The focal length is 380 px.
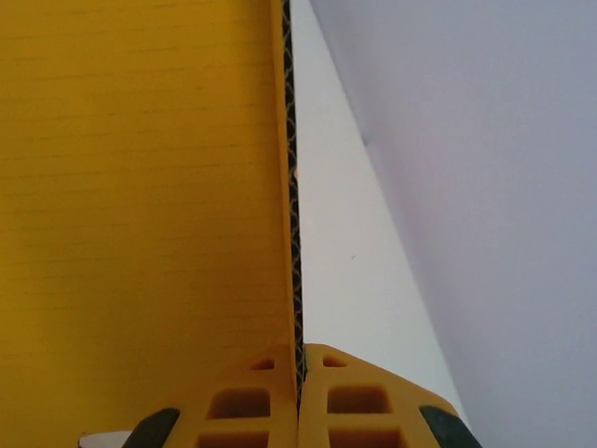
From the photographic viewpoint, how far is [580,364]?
417mm

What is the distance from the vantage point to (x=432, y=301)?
0.482 m

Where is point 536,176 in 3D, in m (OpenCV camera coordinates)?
(0.242, -0.048, 0.376)

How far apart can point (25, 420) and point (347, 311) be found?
22.4cm

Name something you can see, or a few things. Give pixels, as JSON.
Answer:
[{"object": "sheet", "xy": [136, 186]}]

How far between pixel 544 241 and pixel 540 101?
5.69 inches

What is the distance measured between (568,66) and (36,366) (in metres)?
0.441

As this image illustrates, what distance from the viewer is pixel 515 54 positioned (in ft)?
1.157

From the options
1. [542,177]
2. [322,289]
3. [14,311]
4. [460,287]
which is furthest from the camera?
[460,287]

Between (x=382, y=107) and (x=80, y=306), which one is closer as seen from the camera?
(x=80, y=306)

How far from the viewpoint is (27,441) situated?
140mm

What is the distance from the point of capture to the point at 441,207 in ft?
1.433

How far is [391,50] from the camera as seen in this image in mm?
407

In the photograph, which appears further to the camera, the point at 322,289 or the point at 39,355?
the point at 322,289

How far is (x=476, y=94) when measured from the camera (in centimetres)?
38.0

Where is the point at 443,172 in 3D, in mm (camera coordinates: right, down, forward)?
(164, -58, 422)

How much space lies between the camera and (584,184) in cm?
35.8

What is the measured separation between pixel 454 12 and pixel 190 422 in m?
0.425
